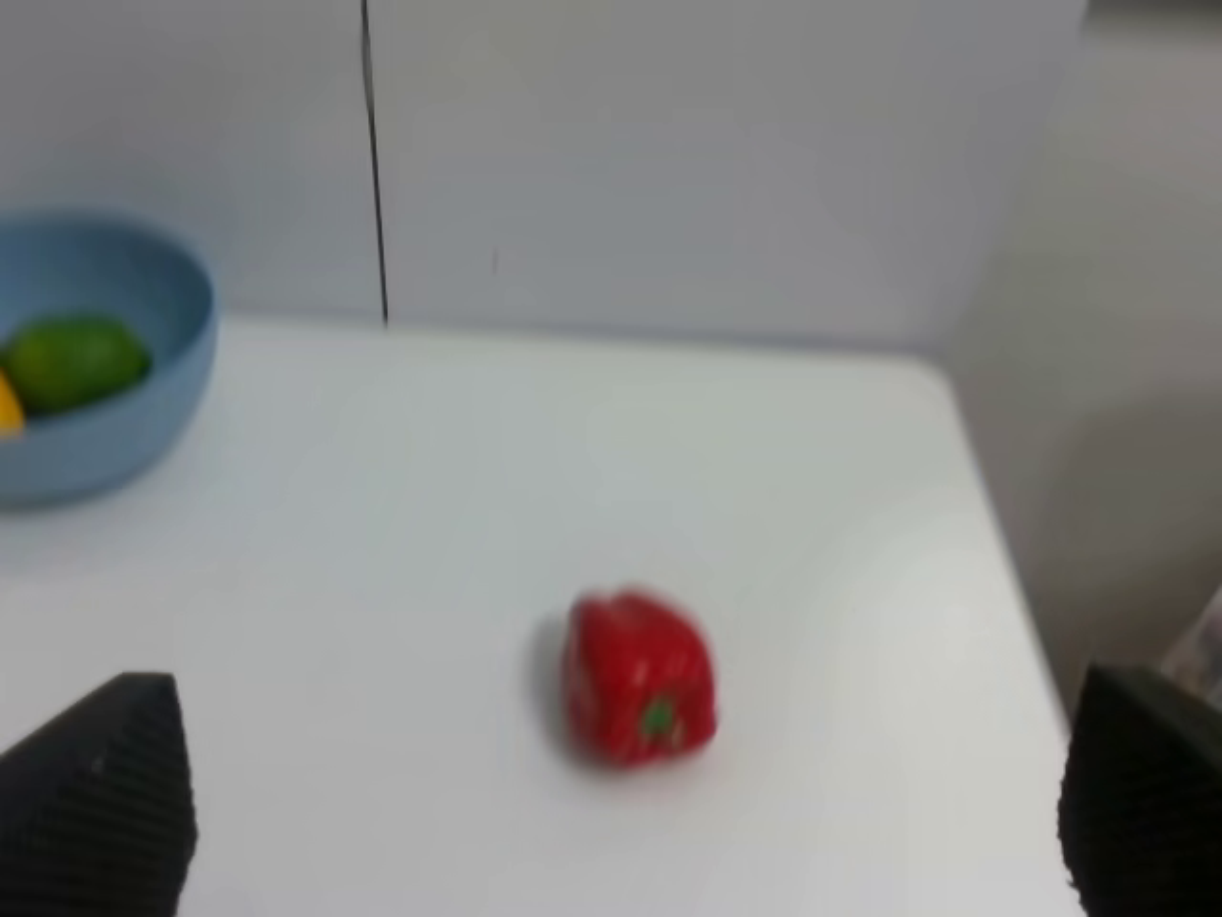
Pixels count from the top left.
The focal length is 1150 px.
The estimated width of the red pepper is 7.0 cm.
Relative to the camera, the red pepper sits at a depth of 51.3 cm.
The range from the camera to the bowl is 68.5 cm.
